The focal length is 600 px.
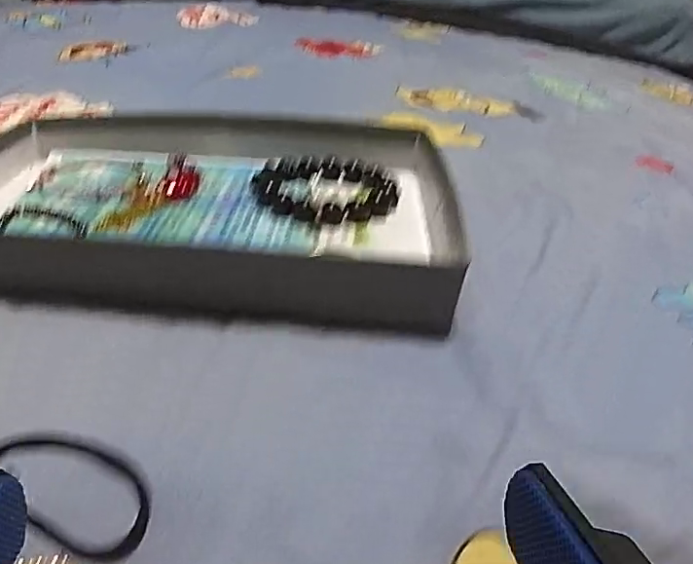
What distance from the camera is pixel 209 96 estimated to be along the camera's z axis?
22.28 inches

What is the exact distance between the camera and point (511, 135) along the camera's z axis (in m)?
0.526

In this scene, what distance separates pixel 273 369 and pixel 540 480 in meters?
0.135

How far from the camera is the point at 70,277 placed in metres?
0.246

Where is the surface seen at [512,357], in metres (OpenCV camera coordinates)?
(0.070, 0.031, 0.243)

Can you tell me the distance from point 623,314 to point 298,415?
183 millimetres

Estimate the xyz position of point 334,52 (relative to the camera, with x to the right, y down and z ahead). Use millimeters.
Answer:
(-10, -321, 798)

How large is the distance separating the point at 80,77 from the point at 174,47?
18.1cm

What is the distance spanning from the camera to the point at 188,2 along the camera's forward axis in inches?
43.60

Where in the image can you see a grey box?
(170,282)

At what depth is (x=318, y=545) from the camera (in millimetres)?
164

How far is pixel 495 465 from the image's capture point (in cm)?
18.3

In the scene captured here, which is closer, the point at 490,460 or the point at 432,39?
the point at 490,460

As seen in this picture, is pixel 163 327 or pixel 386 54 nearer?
pixel 163 327

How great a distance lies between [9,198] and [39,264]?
143mm

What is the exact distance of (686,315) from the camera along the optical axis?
11.51 inches

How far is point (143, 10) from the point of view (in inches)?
39.47

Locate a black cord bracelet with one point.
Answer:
(83,496)

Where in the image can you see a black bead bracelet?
(328,191)

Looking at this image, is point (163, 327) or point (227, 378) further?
point (163, 327)
